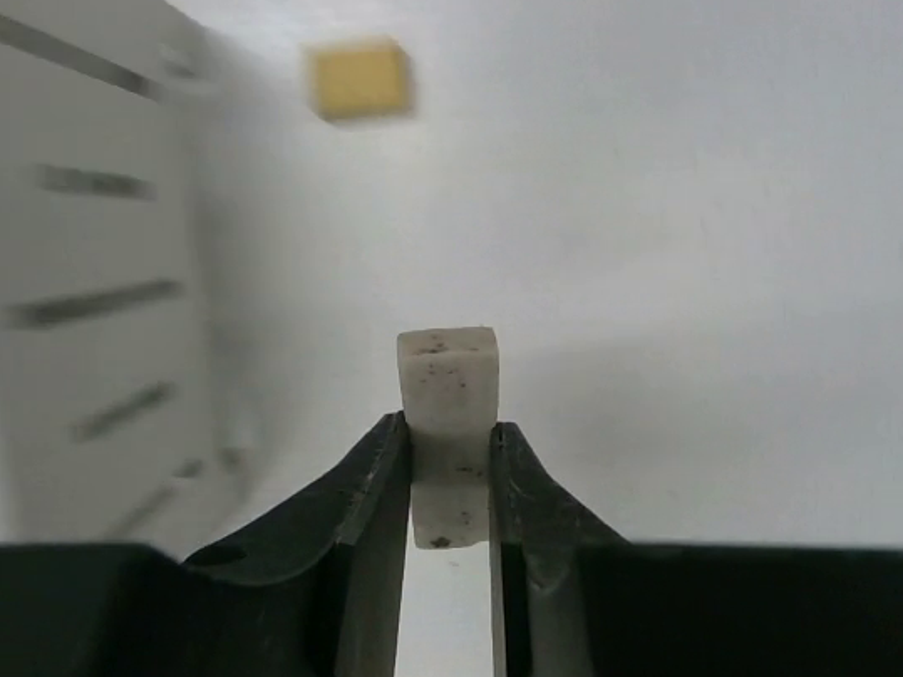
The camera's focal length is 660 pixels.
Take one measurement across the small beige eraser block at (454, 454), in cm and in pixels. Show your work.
Physical span ≈ 5.1 cm
Opposite edges: (445, 328), (462, 546)
Apparent span = sqrt((462 - 445)^2 + (546 - 328)^2) = 219 px
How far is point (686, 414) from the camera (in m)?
0.262
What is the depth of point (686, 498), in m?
0.270
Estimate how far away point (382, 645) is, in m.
0.094
